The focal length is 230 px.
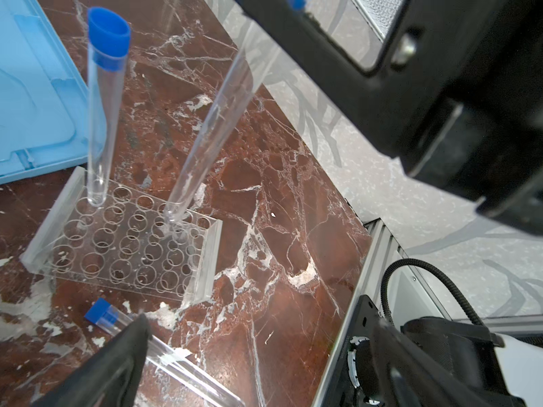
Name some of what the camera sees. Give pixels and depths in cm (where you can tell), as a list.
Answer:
- loose tube (177,364): 19.7 cm
- leaning tube (212,130)

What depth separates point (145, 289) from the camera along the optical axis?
0.20 meters

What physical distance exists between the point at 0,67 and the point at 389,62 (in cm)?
31.7

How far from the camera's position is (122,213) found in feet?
0.69

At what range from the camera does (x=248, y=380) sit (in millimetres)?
230

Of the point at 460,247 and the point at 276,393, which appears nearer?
the point at 276,393

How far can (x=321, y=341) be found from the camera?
1.004 feet

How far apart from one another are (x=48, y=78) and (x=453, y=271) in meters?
0.73

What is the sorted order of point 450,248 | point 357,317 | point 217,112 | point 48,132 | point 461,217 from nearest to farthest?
1. point 217,112
2. point 48,132
3. point 357,317
4. point 461,217
5. point 450,248

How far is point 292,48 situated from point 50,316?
8.94 inches

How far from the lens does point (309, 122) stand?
54.2 centimetres

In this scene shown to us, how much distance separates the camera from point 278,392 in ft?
0.80

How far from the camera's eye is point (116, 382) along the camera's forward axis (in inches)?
2.96

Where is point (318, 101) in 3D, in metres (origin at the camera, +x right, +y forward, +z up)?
(0.102, 0.512, 0.212)

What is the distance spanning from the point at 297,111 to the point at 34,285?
0.52 m

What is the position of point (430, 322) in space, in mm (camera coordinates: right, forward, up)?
(163, 246, -115)

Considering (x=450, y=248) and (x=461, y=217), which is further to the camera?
(x=450, y=248)

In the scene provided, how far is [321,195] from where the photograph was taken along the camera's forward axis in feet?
1.46
